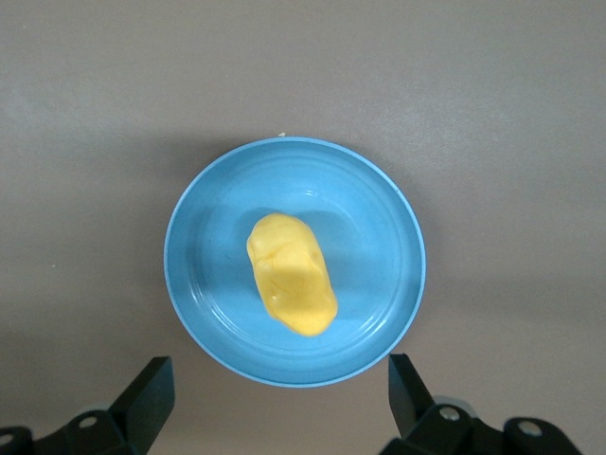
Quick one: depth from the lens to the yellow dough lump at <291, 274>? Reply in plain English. It's roughly 24.3 centimetres from the lens.
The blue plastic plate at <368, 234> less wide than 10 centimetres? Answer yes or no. no
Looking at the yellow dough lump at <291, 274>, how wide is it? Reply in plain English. That'd be about 4.9 centimetres.
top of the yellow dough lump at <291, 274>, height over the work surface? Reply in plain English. It reaches 5.7 centimetres.
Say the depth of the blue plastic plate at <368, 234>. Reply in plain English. 28.4 centimetres or so.
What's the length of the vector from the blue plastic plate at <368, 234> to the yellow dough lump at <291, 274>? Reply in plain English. Close to 7.6 centimetres.
